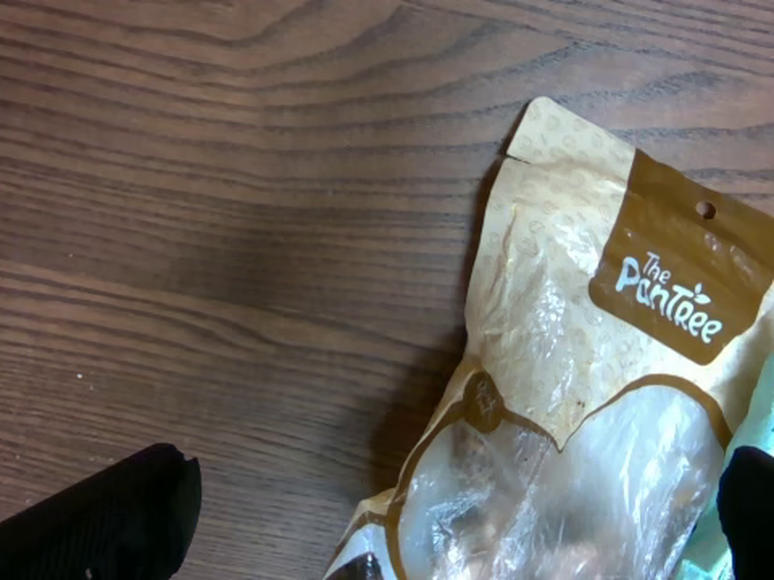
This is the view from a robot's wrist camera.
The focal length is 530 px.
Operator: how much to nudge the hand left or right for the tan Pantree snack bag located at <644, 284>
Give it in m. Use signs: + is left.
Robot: -0.071
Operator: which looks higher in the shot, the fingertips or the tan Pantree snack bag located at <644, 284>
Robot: the tan Pantree snack bag located at <644, 284>
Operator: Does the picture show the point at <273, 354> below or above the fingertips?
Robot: above
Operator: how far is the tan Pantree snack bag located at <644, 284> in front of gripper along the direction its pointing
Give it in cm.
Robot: 9.4
